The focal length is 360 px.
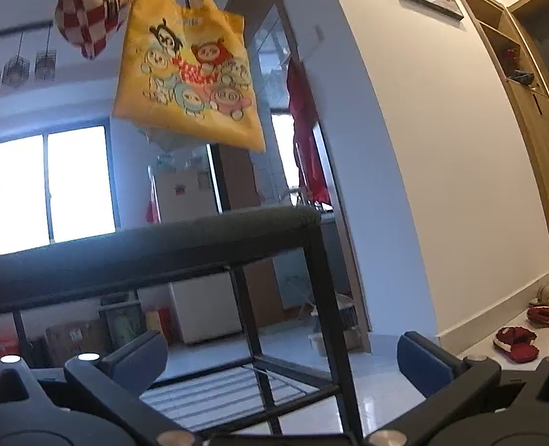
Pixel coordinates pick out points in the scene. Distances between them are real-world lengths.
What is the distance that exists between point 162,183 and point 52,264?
2531 mm

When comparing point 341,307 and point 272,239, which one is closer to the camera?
point 272,239

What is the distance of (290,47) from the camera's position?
152.6 cm

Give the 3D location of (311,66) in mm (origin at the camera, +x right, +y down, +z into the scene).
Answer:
(151, -663, 1426)

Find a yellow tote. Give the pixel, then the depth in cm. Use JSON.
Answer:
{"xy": [184, 69], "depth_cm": 65.5}

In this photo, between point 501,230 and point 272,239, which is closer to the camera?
point 272,239

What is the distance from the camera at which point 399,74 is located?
3.972ft

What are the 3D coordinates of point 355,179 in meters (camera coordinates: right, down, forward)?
(0.291, -0.159, 1.290)

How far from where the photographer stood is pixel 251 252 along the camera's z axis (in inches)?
15.11

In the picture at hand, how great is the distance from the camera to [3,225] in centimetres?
260.6

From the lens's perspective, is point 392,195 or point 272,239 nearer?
point 272,239

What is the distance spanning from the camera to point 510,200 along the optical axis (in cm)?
131.3

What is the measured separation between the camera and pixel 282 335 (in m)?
2.179

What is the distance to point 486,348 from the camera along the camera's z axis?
954mm

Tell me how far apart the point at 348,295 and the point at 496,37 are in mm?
1898

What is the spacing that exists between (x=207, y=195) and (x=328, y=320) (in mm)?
2441

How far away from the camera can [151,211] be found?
9.708 ft

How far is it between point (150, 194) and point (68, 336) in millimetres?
1392
